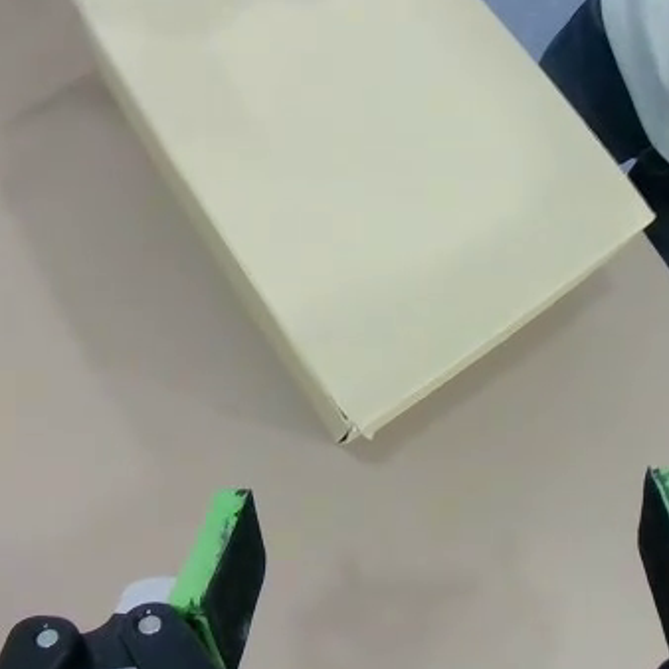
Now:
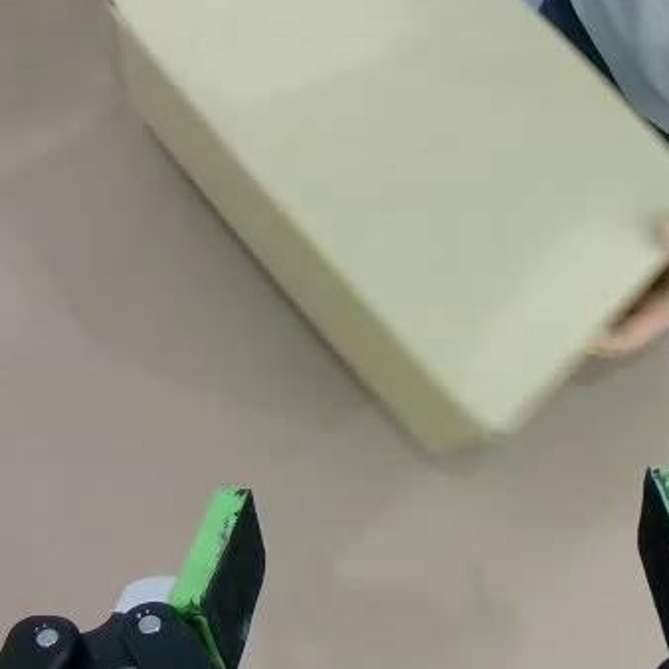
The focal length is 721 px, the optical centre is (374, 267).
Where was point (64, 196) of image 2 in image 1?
[65, 201]
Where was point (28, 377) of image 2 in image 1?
[30, 390]
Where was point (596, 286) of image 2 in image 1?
moved
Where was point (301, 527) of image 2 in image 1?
[316, 545]
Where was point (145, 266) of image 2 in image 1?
[149, 272]
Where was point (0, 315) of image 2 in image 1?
[2, 326]
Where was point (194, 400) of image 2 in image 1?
[202, 413]
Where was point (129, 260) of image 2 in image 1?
[133, 266]
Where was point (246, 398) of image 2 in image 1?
[256, 410]
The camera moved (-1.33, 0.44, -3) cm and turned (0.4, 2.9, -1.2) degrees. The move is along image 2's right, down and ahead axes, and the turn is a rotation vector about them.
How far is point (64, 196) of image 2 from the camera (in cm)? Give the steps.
Same point in image 1: (65, 201)
Lens distortion: too large to triangulate
Depth by eye ≈ 49.6 cm
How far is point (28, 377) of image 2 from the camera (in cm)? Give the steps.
Same point in image 1: (30, 390)
Lens distortion: too large to triangulate
Depth by eye ≈ 45.6 cm
